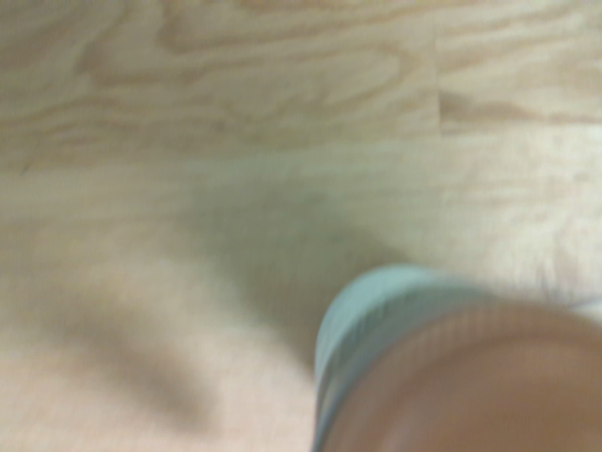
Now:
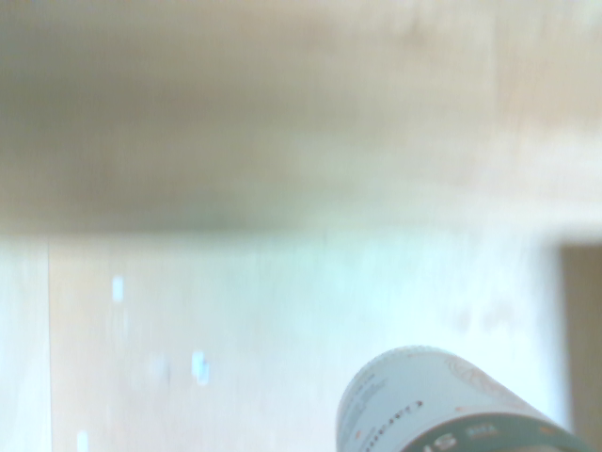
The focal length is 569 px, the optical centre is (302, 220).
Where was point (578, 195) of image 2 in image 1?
out of view
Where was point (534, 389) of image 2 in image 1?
out of view
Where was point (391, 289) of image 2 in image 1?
out of view
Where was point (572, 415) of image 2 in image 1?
out of view
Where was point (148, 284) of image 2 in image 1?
out of view
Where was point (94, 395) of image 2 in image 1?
out of view
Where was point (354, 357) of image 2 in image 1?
out of view
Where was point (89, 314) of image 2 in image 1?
out of view
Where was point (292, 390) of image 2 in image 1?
out of view
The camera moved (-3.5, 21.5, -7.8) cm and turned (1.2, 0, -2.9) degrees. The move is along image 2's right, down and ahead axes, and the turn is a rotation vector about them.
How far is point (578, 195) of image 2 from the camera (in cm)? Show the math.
Same point in image 1: out of view, so can't triangulate
Estimated depth ≈ 40.0 cm
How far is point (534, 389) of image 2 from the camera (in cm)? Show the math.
Same point in image 1: out of view, so can't triangulate
Estimated depth ≈ 42.8 cm
